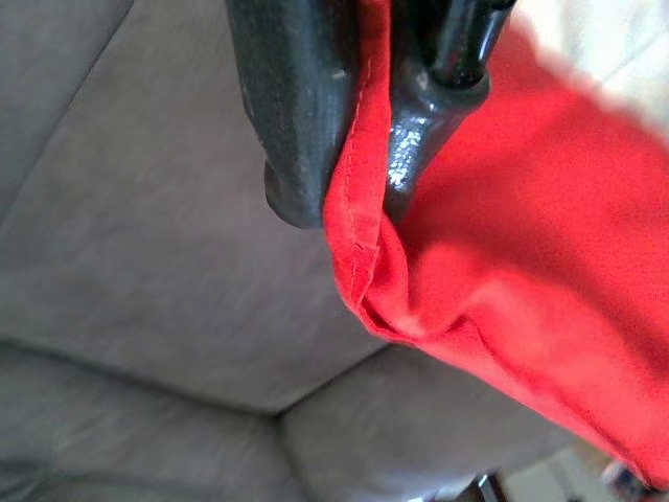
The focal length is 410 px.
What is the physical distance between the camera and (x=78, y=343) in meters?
0.540

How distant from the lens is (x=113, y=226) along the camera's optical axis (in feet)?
1.388

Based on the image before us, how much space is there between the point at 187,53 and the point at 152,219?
0.164m

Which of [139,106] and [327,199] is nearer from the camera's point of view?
[327,199]

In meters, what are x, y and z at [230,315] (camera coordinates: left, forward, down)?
(0.132, 0.517, 0.083)

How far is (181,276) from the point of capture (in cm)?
46.9

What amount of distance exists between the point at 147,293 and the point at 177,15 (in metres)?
0.298

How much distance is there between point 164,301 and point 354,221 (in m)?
0.482

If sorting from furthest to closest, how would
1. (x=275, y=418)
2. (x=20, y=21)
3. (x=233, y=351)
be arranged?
(x=275, y=418)
(x=233, y=351)
(x=20, y=21)

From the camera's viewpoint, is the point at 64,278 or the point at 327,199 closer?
the point at 327,199

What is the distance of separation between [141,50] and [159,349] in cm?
37.6

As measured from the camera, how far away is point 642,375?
0.369 ft

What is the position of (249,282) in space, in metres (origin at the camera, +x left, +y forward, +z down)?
(0.102, 0.484, 0.040)

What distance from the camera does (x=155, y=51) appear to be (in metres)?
0.344

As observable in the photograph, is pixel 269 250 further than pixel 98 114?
Yes

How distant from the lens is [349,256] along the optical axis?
0.069 meters

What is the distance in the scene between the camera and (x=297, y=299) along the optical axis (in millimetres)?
511

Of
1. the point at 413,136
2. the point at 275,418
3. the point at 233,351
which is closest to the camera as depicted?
the point at 413,136

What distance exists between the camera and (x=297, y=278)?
0.489 meters

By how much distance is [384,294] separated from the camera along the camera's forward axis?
7.8cm

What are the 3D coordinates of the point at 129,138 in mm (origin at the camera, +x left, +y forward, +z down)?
(188, 374, -100)

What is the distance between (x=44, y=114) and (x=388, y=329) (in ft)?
1.310
